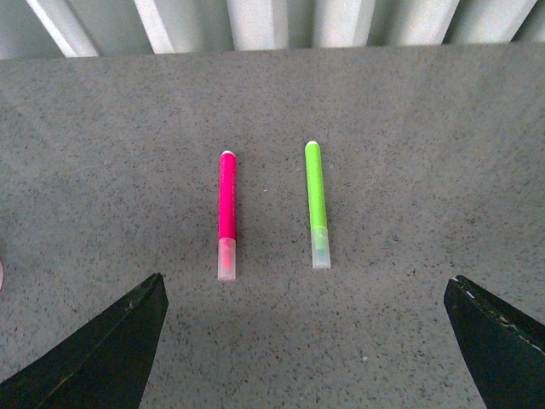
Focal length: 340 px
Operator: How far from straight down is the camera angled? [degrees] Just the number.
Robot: 30
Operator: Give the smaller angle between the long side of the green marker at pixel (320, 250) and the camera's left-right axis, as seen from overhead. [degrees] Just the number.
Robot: 90
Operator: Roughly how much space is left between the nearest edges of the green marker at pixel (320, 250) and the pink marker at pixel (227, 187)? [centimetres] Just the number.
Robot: 6.5
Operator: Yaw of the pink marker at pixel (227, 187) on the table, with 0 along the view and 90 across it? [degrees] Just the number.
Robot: 2
